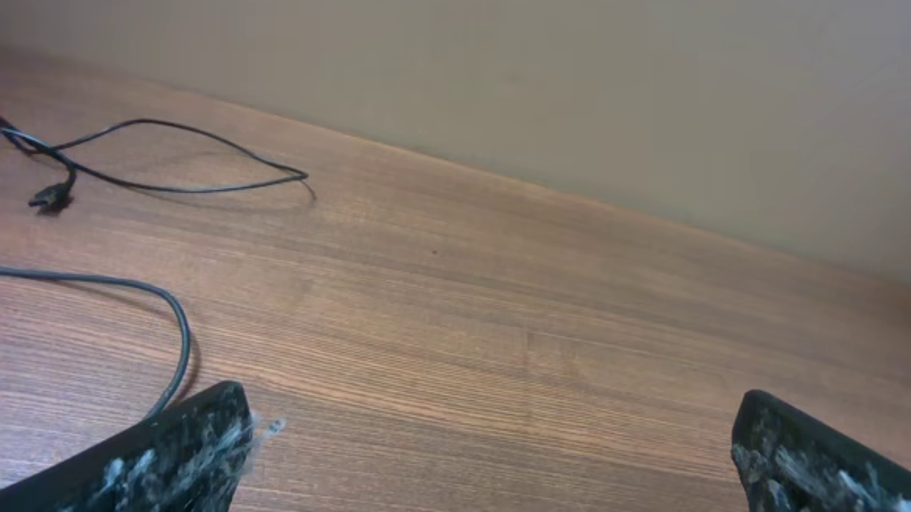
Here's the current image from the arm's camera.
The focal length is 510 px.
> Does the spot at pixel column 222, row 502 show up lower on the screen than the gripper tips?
yes
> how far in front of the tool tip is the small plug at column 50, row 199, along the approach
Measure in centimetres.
around 25.5 cm
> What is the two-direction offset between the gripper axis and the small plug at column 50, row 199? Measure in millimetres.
317 mm left, 62 mm down
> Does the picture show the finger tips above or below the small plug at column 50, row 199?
below
